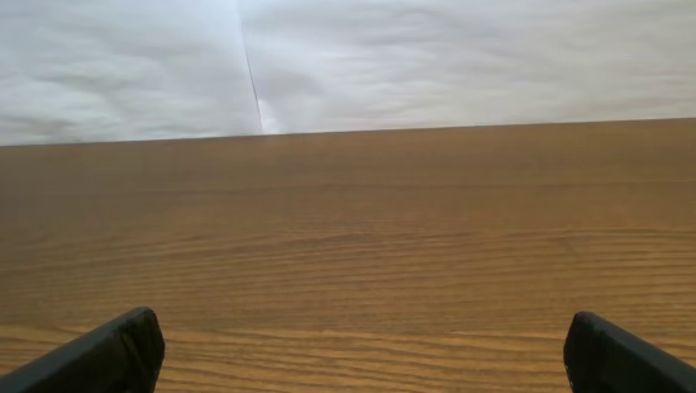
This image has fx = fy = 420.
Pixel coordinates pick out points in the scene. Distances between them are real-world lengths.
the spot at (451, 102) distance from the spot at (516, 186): 19.5 centimetres
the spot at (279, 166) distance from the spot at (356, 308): 28.6 centimetres
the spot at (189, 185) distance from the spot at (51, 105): 34.0 centimetres
